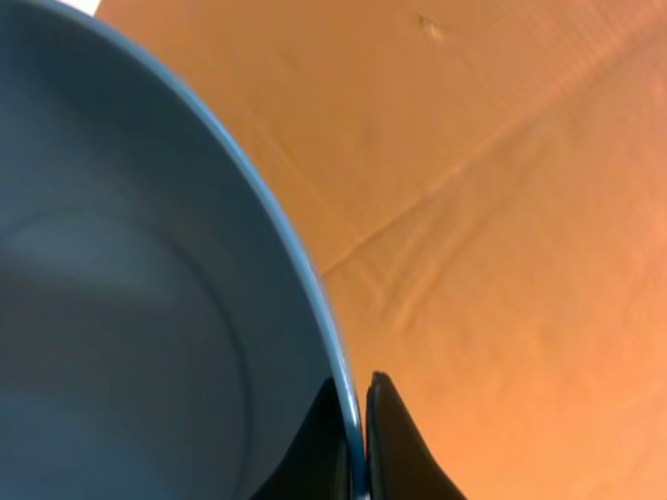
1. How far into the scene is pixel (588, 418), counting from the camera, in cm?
45.3 cm
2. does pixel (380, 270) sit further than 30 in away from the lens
nope
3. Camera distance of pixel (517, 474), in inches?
20.2 in
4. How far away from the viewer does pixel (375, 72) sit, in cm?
41.2 cm
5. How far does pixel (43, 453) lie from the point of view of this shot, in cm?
15.9 cm
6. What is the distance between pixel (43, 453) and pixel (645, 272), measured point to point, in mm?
435 mm
